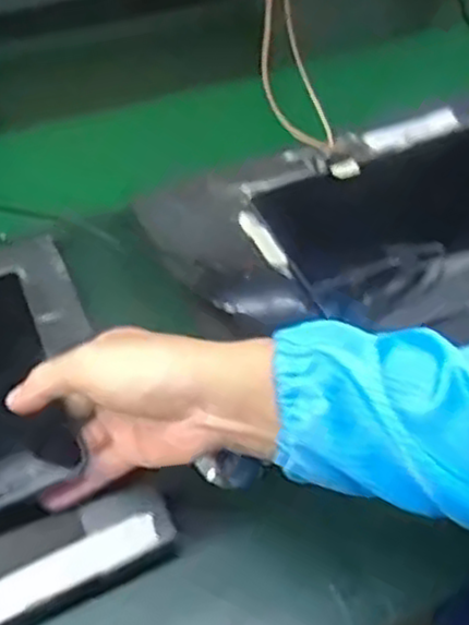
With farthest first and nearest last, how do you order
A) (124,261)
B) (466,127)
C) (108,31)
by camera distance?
(108,31)
(466,127)
(124,261)

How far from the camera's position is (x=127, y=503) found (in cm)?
50.9

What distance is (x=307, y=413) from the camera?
425 mm

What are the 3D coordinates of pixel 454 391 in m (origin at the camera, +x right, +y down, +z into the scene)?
(0.115, 0.041, 0.418)

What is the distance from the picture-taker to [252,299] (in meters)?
0.574

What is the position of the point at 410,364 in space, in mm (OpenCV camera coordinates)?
(97, 28, 441)

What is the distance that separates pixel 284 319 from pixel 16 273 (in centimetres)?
19.1

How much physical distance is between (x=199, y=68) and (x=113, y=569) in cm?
71.6

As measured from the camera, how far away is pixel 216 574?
50.8cm

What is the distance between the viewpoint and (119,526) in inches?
19.79

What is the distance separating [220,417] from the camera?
17.33 inches

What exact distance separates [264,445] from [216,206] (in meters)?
0.276

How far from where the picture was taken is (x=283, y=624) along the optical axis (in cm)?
49.3

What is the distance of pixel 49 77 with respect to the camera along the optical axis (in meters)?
0.949

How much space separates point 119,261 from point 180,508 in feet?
0.627

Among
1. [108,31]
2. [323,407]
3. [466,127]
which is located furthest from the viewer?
[108,31]

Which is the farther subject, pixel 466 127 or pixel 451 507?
pixel 466 127

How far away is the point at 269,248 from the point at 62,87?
1.537 feet

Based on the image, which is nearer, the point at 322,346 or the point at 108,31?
the point at 322,346

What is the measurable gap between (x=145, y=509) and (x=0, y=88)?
1.985 ft

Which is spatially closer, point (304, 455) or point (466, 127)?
point (304, 455)

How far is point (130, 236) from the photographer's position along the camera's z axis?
640 mm

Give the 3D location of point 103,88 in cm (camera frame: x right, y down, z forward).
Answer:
(-16.4, -28.1, 99.4)
